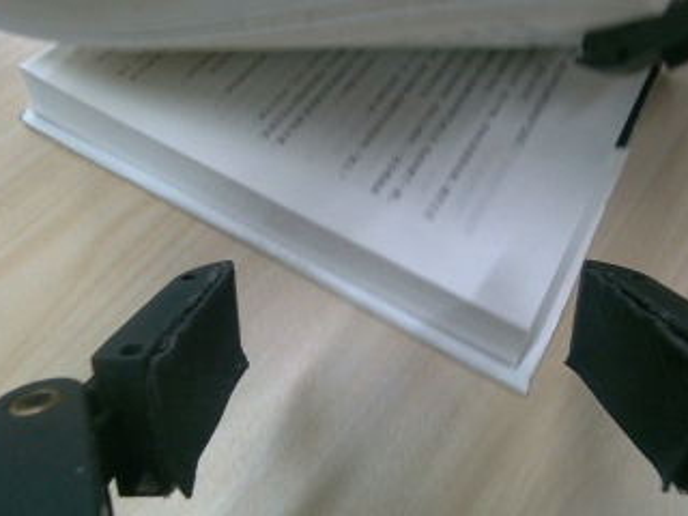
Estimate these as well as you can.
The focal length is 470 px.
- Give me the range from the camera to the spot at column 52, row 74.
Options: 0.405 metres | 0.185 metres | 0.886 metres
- 0.185 metres
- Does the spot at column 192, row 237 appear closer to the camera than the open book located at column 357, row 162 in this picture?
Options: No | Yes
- No
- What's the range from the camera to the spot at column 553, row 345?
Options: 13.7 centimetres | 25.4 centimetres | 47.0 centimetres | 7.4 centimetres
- 13.7 centimetres
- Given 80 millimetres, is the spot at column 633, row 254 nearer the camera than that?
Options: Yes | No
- No
